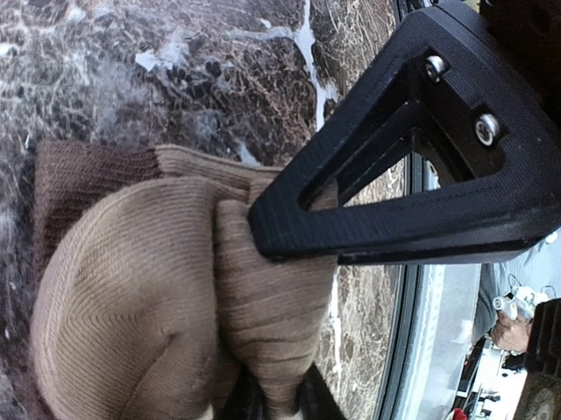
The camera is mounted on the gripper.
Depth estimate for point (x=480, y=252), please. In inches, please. The depth is 2.6 inches.
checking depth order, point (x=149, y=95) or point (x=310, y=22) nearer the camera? point (x=149, y=95)
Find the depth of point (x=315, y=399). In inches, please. 2.5 inches, roughly.
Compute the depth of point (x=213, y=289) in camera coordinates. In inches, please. I'd say 2.7 inches.
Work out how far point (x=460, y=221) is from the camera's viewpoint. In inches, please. 2.0 inches.
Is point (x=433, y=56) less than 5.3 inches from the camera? yep
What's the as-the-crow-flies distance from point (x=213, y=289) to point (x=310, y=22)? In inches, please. roughly 4.9 inches
